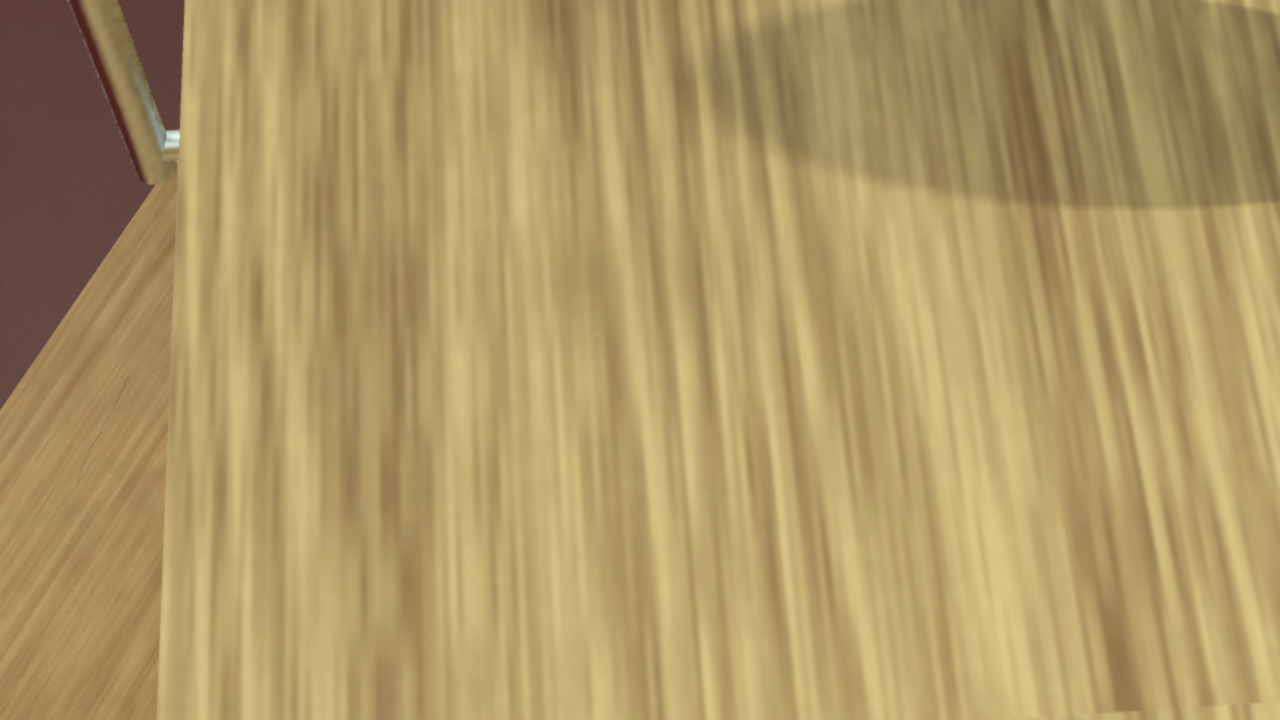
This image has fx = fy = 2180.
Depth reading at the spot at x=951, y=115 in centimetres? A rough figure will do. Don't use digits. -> thirty-six centimetres
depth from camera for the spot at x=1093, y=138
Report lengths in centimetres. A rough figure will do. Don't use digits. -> thirty-five centimetres
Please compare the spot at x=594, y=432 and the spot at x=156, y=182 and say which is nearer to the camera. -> the spot at x=594, y=432
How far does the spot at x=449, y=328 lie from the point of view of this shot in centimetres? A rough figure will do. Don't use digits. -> thirty-four centimetres
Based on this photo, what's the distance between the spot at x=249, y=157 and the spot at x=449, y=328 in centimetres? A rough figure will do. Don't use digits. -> five centimetres
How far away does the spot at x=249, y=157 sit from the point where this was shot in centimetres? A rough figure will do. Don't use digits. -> thirty-five centimetres
